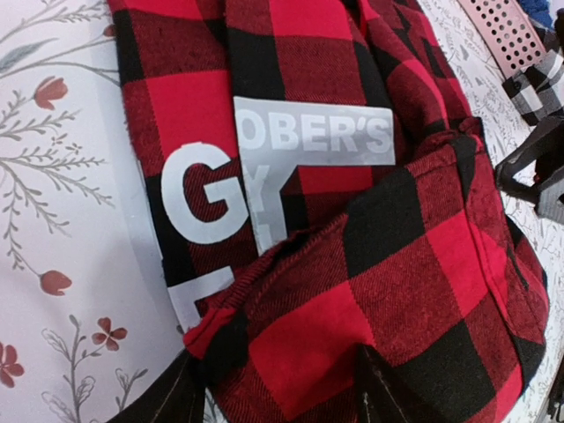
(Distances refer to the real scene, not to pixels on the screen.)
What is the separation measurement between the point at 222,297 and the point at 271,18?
11.9 cm

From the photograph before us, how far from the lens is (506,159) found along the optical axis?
5.66 inches

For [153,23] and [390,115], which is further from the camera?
[390,115]

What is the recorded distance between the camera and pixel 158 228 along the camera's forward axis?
0.092 metres

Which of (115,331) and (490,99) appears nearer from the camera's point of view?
(115,331)

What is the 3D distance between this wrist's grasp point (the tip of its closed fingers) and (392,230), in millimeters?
58

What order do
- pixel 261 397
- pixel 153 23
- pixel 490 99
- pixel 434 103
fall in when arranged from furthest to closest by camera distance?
pixel 490 99, pixel 434 103, pixel 153 23, pixel 261 397

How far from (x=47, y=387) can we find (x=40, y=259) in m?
0.047

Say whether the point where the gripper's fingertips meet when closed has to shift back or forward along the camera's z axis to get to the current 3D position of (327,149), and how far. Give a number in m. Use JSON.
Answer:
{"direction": "forward", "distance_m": 0.032}

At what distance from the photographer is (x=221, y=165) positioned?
4.15 inches

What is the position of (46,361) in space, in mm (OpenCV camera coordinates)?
(-82, 54, 74)

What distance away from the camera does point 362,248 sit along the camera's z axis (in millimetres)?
92

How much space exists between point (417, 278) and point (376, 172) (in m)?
0.056

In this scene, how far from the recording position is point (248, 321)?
8.3 centimetres

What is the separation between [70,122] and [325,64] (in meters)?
0.110

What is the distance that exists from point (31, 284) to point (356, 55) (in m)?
0.165

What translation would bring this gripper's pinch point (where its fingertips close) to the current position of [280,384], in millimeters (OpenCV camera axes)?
(0, 2, -13)

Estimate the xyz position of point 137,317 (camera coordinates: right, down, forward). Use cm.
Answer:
(-5.0, 3.9, 9.3)

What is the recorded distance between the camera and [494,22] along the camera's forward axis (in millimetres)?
310

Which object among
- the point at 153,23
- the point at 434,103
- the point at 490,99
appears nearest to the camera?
the point at 153,23

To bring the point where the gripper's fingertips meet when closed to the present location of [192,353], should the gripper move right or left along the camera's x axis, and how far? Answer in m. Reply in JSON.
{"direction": "left", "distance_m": 0.028}

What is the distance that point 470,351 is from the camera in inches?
3.49

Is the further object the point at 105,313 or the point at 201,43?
the point at 201,43

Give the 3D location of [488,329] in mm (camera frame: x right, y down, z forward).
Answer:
(84, 49, 94)

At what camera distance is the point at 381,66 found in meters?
0.146

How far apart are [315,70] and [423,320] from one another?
11.0cm

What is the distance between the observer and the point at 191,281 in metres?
0.094
